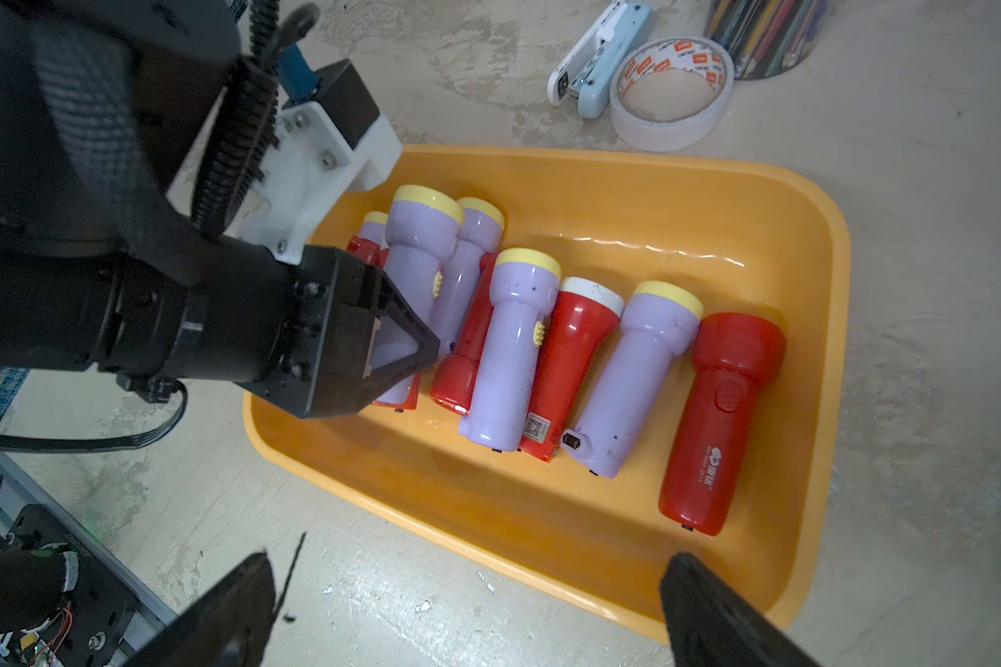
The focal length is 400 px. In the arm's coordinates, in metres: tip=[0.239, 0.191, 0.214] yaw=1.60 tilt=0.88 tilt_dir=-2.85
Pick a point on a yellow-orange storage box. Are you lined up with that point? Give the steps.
Yellow-orange storage box: at (525, 557)
Where the gripper would land if lowered straight down: (555, 547)
Error right in the picture ≈ -0.013 m
Error up in the picture ≈ -0.004 m
Picture right, in the arm's axes = (cos(yaw), sin(yaw)) = (cos(1.60), sin(1.60)) = (-0.029, 1.000)
Picture up, in the arm's axes = (-sin(yaw), cos(yaw)) = (-1.000, -0.029)
Move = error right × picture right + error up × picture up = -0.013 × (-0.029, 1.000) + (-0.004) × (-1.000, -0.029) = (0.004, -0.013) m
New position = tip + move = (0.239, 0.191) + (0.004, -0.013) = (0.243, 0.178) m
Distance to move = √(0.004² + (-0.013)²) = 0.014 m
Lined up (within 0.02 m)? 0.014 < 0.02, so yes
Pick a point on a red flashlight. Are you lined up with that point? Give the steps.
Red flashlight: at (722, 419)
Where the gripper would land if lowered straight down: (555, 547)
Error right in the picture ≈ 0.102 m
Error up in the picture ≈ 0.066 m
Picture right, in the arm's axes = (cos(yaw), sin(yaw)) = (cos(1.60), sin(1.60)) = (-0.029, 1.000)
Picture up, in the arm's axes = (-sin(yaw), cos(yaw)) = (-1.000, -0.029)
Move = error right × picture right + error up × picture up = 0.102 × (-0.029, 1.000) + 0.066 × (-1.000, -0.029) = (-0.069, 0.100) m
New position = tip + move = (0.239, 0.191) + (-0.069, 0.100) = (0.170, 0.291) m
Distance to move = √((-0.069)² + 0.100²) = 0.121 m
Lined up (within 0.02 m)? 0.121 ≥ 0.02, so no
